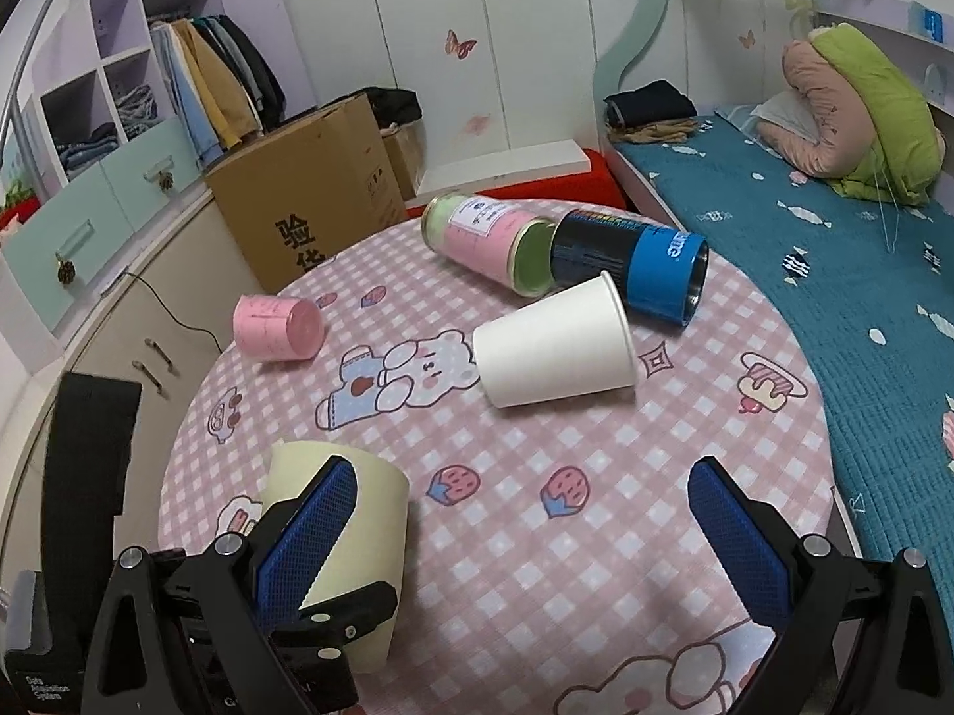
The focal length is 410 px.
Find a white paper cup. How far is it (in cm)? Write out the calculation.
Location: (569, 343)
Opposite edges: (477, 366), (628, 326)
Size in pixels = √((628 - 477)² + (366 - 326)²) = 156 px
Physical size ≈ 8.7 cm
Depth = focal length × physical size / size in pixels = 410 × 8.7 / 156 = 22.9 cm
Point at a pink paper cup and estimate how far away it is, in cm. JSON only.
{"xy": [273, 328], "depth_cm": 30.2}
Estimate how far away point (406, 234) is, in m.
0.470
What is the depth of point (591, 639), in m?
0.155
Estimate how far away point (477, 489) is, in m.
0.227
